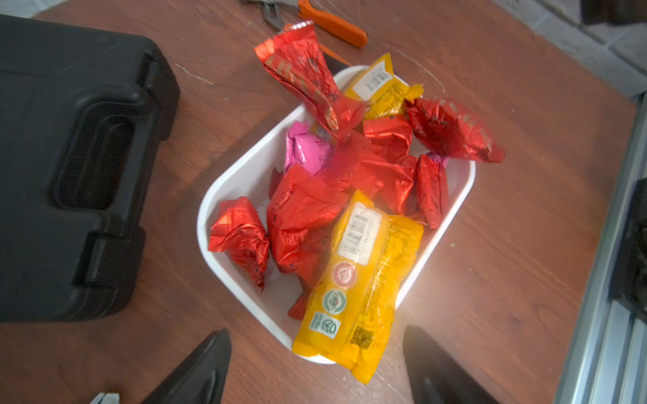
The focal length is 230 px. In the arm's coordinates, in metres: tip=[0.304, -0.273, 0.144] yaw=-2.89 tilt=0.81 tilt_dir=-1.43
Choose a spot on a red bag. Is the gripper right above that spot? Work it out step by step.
Red bag: pixel (239, 234)
Where the gripper would land: (310, 320)
Gap right in the image: about -0.052 m
Gap up in the image: about 0.054 m
Image right, in the arm's axes = (cos(yaw), sin(yaw)) = (cos(-2.89), sin(-2.89)) = (-0.969, -0.249)
Image up, in the arm's axes = (-sin(yaw), cos(yaw)) = (0.249, -0.969)
Move = gap right * image right + gap up * image up = -0.052 * (-0.969, -0.249) + 0.054 * (0.249, -0.969) = (0.064, -0.039) m
New position = tip + move = (0.304, -0.273) + (0.064, -0.039) = (0.368, -0.312) m
Distance to move = sqrt(0.064^2 + (-0.039)^2) = 0.075 m
Lined up (within 0.02 m)? 0.075 >= 0.02, so no
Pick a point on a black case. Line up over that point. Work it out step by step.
Black case: pixel (91, 90)
Where the gripper would land: (310, 320)
Gap right in the image: about -0.183 m
Gap up in the image: about 0.165 m
Image right, in the arm's axes = (cos(yaw), sin(yaw)) = (cos(-2.89), sin(-2.89)) = (-0.969, -0.249)
Image up, in the arm's axes = (-sin(yaw), cos(yaw)) = (0.249, -0.969)
Move = gap right * image right + gap up * image up = -0.183 * (-0.969, -0.249) + 0.165 * (0.249, -0.969) = (0.218, -0.114) m
New position = tip + move = (0.304, -0.273) + (0.218, -0.114) = (0.522, -0.387) m
Distance to move = sqrt(0.218^2 + (-0.114)^2) = 0.246 m
Already lined up (within 0.02 m)? 0.246 >= 0.02, so no
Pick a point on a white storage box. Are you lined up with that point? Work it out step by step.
White storage box: pixel (243, 180)
Where the gripper would land: (310, 320)
Gap right in the image: about -0.054 m
Gap up in the image: about 0.099 m
Image right, in the arm's axes = (cos(yaw), sin(yaw)) = (cos(-2.89), sin(-2.89)) = (-0.969, -0.249)
Image up, in the arm's axes = (-sin(yaw), cos(yaw)) = (0.249, -0.969)
Move = gap right * image right + gap up * image up = -0.054 * (-0.969, -0.249) + 0.099 * (0.249, -0.969) = (0.077, -0.082) m
New position = tip + move = (0.304, -0.273) + (0.077, -0.082) = (0.381, -0.355) m
Distance to move = sqrt(0.077^2 + (-0.082)^2) = 0.112 m
Lined up (within 0.02 m)? 0.112 >= 0.02, so no
